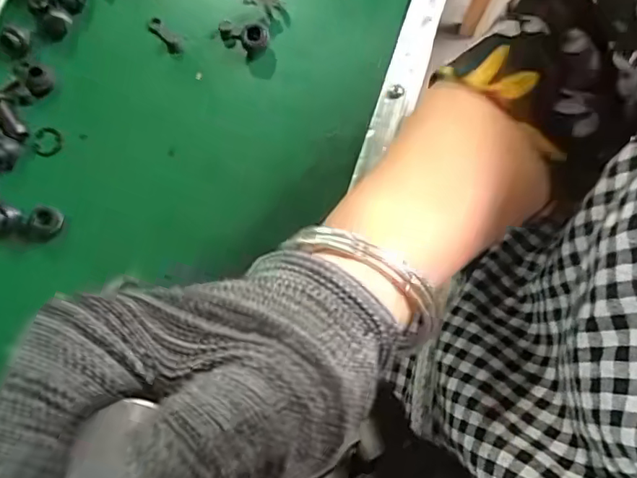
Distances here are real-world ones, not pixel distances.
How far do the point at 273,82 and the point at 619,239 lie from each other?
236mm

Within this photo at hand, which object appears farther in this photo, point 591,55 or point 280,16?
point 280,16

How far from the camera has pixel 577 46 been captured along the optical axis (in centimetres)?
22.3

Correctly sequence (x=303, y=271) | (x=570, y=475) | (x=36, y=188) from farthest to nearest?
1. (x=36, y=188)
2. (x=570, y=475)
3. (x=303, y=271)

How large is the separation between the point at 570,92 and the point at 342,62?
0.162 metres

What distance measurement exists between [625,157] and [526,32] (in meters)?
0.070

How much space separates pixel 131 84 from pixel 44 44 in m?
0.061

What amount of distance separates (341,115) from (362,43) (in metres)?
0.051

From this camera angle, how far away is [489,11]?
1077mm

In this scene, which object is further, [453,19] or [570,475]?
[453,19]

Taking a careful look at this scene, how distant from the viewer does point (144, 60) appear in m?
0.351

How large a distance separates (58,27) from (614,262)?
0.346m

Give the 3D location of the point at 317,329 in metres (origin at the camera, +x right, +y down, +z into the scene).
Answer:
(0.000, 0.022, 0.134)

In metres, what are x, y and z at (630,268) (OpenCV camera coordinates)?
(0.095, 0.009, 0.167)

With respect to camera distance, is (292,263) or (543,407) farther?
(543,407)

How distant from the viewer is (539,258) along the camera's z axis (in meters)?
0.281

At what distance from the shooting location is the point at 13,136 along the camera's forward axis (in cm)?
33.6

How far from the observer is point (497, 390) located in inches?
9.11

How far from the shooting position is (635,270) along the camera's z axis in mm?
165

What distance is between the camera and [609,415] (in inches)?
6.61

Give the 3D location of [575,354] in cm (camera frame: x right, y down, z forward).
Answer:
(8.9, 4.0, 18.9)

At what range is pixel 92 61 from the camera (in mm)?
351

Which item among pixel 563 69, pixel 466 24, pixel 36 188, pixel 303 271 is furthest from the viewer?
pixel 466 24
